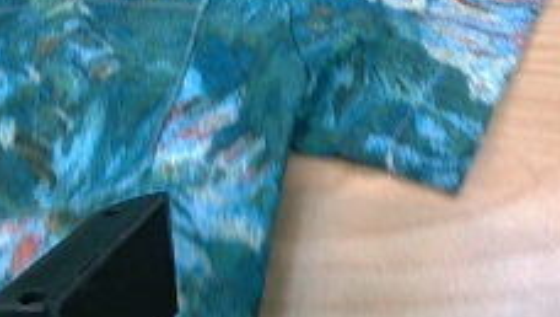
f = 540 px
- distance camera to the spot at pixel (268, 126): 157 mm
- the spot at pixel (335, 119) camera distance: 160 mm
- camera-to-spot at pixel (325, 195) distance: 149 mm
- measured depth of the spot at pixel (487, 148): 151 mm
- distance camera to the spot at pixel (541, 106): 157 mm
